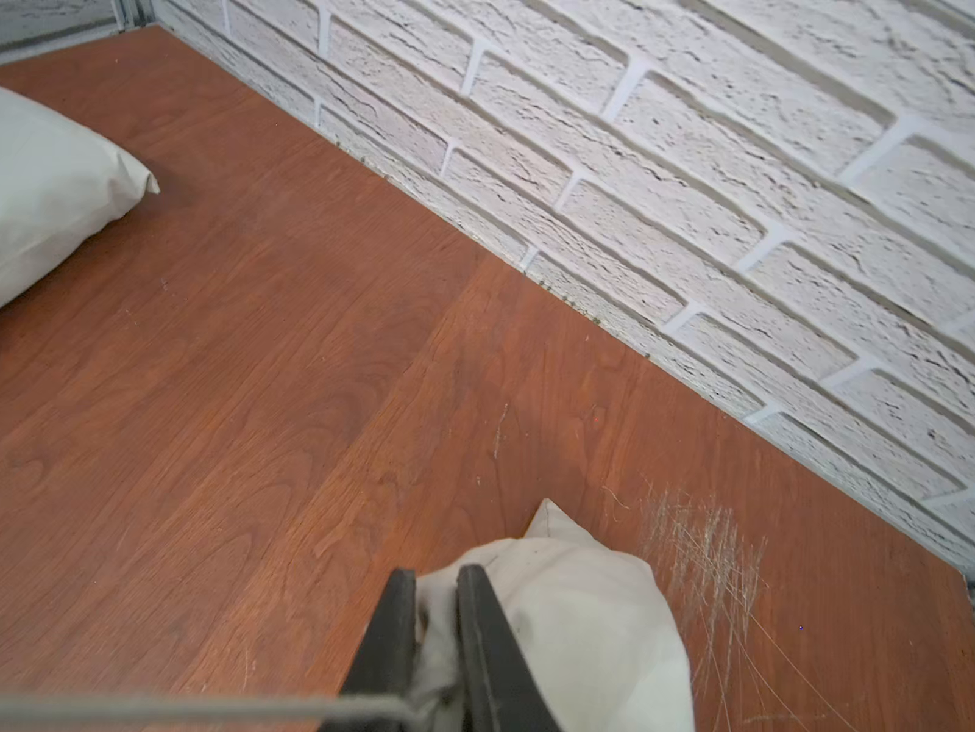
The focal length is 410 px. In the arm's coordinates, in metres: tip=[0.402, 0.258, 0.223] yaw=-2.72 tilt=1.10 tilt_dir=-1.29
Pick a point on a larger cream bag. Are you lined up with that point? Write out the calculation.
Larger cream bag: at (0, 181)
Going straight down, the gripper lands at: (443, 594)
Gap right in the image ≈ -0.282 m
Gap up in the image ≈ 0.243 m
Image right, in the arm's axes = (cos(yaw), sin(yaw)) = (cos(-2.72), sin(-2.72)) = (-0.912, -0.409)
Image up, in the arm's axes = (-sin(yaw), cos(yaw)) = (0.409, -0.912)
Move = gap right * image right + gap up * image up = -0.282 * (-0.912, -0.409) + 0.243 * (0.409, -0.912) = (0.357, -0.106) m
New position = tip + move = (0.402, 0.258) + (0.357, -0.106) = (0.759, 0.152) m
Length of the move = sqrt(0.357^2 + (-0.106)^2) = 0.372 m
Lined up (within 0.02 m)? 0.372 >= 0.02, so no
